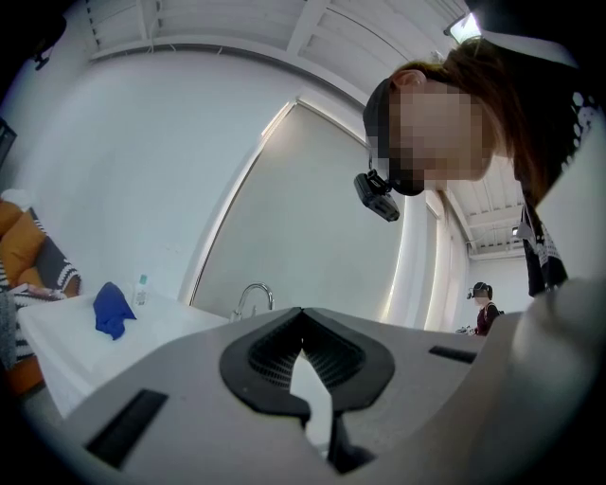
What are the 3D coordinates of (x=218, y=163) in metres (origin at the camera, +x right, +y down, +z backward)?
(-0.393, -0.368, -0.580)

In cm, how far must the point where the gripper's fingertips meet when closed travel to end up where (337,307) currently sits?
95.7

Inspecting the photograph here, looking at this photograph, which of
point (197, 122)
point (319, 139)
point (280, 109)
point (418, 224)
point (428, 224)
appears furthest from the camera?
point (428, 224)

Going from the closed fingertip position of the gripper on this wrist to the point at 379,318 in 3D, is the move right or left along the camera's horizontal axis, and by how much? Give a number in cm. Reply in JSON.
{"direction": "right", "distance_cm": 69.8}

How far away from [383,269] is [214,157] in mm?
1454

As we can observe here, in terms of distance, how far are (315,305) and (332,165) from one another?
3.435 feet

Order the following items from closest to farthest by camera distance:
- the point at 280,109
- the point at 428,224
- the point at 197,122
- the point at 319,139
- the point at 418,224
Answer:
the point at 197,122 → the point at 280,109 → the point at 319,139 → the point at 418,224 → the point at 428,224

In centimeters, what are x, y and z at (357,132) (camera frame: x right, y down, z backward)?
(56.7, -108.1, -116.9)

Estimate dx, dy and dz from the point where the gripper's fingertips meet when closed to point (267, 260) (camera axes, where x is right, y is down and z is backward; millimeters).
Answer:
(-194, 58, -679)

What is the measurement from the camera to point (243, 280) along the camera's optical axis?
72.7 cm

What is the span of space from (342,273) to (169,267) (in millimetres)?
987

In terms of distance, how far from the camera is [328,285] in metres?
0.918

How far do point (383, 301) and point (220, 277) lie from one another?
131.1 centimetres

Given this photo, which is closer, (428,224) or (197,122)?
(197,122)

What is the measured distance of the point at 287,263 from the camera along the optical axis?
0.830 meters

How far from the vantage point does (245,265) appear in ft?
2.430

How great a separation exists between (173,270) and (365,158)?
165.4cm

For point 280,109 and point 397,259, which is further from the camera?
point 397,259

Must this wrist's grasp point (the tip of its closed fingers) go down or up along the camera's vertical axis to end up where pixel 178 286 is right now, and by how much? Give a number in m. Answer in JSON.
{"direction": "down", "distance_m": 0.137}

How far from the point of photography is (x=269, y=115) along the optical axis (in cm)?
71.9

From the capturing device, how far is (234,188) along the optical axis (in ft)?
2.419

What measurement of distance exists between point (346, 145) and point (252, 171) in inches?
35.85

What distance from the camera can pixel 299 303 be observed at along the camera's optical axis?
831 millimetres

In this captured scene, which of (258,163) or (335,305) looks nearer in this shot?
(258,163)

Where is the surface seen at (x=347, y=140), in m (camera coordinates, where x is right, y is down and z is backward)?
(0.452, -0.952, -1.165)

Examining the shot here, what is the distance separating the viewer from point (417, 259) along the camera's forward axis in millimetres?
1142

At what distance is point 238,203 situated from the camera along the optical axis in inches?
30.04
